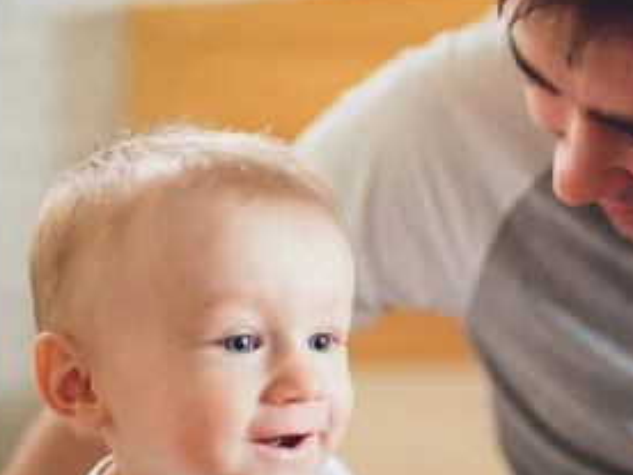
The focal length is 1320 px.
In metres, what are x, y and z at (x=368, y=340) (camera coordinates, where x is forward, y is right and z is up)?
(1.49, 0.06, -0.12)

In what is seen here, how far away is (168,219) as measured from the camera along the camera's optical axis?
0.62 metres

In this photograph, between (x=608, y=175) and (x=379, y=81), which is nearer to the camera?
(x=608, y=175)

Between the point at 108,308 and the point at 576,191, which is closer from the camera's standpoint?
the point at 108,308

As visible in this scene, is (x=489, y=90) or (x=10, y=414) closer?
(x=489, y=90)

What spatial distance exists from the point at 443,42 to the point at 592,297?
201mm

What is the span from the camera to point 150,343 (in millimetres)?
610

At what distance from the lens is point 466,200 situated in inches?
34.7

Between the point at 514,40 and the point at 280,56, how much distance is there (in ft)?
2.70

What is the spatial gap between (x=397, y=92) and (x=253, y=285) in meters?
0.31

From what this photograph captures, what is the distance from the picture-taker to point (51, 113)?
5.35 ft

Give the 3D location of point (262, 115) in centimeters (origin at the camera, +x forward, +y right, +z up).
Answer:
(149, -6, 14)

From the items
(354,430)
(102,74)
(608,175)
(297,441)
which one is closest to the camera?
(297,441)

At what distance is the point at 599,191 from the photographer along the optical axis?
2.46 ft

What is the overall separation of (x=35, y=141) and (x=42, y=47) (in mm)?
113

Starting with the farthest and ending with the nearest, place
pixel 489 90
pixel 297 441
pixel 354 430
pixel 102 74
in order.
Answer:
pixel 102 74 > pixel 354 430 > pixel 489 90 > pixel 297 441

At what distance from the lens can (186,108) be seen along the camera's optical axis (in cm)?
154

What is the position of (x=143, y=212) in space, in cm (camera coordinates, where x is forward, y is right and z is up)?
(62, -8, 1)

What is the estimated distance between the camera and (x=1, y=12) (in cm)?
162

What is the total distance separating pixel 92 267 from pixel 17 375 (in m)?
1.10

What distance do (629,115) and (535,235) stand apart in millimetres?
194

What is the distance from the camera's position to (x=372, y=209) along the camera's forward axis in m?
0.87

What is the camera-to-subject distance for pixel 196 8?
61.9 inches
